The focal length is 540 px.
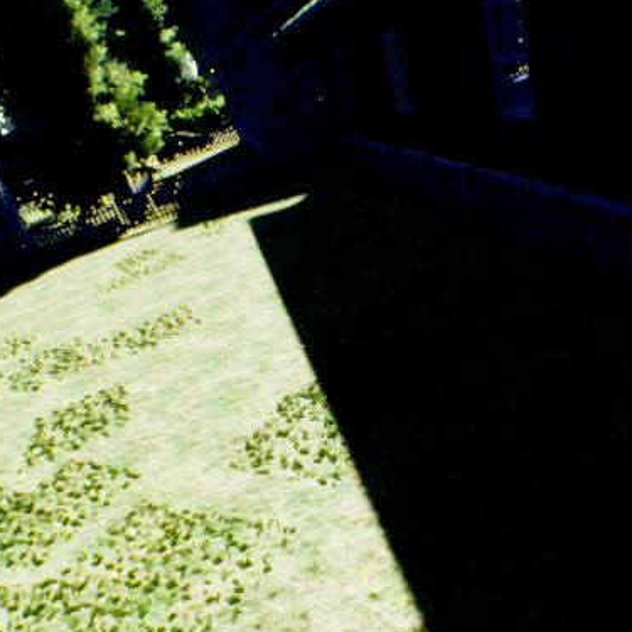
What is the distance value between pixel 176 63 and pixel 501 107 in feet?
186

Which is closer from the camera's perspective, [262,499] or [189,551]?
[189,551]

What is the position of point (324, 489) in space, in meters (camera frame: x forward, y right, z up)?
(5.29, 0.09, -1.78)

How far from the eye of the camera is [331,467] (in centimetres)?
556

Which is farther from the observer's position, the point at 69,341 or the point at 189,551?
the point at 69,341

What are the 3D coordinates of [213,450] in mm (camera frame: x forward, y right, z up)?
(6583, -1254, -1694)

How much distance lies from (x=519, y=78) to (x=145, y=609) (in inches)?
801

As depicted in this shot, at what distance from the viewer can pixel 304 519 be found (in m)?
4.99

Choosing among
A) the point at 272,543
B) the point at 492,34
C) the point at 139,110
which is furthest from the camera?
the point at 139,110

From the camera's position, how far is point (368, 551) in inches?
173

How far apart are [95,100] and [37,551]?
21.3 metres

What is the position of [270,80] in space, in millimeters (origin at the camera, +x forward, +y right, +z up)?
(22470, -1664, 8933)

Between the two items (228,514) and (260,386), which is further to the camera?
(260,386)

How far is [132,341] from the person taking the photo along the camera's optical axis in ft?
36.0

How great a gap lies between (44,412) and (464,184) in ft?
29.1

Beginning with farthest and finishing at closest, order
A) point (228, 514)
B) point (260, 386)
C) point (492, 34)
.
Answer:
1. point (492, 34)
2. point (260, 386)
3. point (228, 514)

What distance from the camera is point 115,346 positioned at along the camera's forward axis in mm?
10934

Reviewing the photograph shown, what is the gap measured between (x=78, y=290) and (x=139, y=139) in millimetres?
10155

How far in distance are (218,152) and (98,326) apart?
30.4 meters

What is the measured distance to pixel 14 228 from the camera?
2389cm

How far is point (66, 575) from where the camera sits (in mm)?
5393

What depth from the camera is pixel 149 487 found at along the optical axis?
6.31 metres

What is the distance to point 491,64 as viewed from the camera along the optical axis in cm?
866
